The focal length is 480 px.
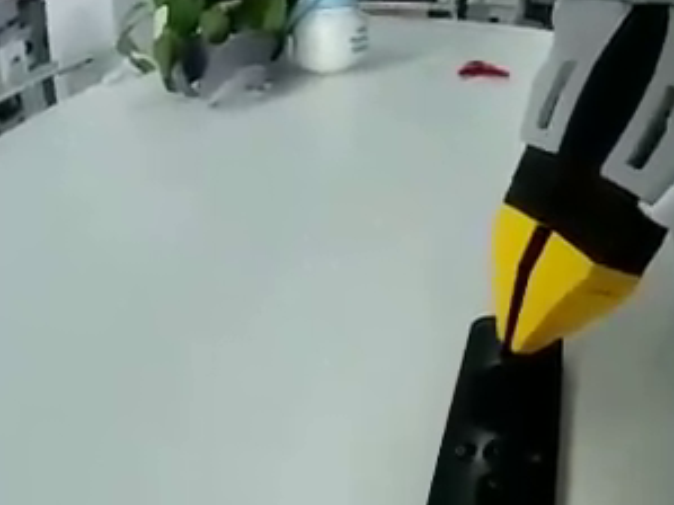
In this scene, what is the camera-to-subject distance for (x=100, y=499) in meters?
0.145

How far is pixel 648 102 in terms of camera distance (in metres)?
0.107

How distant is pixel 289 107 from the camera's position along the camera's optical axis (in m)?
0.514

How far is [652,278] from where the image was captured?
0.209 metres

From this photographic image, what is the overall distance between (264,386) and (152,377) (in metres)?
0.055

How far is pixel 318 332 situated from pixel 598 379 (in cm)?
11.9

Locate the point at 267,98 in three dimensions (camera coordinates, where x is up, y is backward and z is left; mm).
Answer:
(189, -564, 94)

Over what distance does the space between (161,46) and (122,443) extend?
595 mm

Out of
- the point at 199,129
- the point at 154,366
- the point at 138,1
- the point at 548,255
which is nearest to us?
the point at 548,255

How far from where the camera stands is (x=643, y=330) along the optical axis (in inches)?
7.05

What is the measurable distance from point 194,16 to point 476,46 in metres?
0.556

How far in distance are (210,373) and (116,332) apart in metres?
0.069

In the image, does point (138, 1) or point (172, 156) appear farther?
point (138, 1)

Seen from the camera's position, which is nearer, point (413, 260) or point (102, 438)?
point (102, 438)

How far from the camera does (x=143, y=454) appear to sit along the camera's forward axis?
0.161 meters

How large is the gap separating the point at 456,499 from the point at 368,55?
779 millimetres

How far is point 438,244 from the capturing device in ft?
0.829

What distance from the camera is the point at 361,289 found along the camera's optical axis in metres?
0.226

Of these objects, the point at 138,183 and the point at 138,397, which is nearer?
the point at 138,397

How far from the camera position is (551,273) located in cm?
13.7

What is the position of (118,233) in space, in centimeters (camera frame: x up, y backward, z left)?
(1.9, -31.3, 15.7)

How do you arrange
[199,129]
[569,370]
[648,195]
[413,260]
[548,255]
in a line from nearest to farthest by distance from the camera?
1. [648,195]
2. [548,255]
3. [569,370]
4. [413,260]
5. [199,129]

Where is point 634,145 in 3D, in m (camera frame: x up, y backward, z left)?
(0.033, -0.110, -0.079)
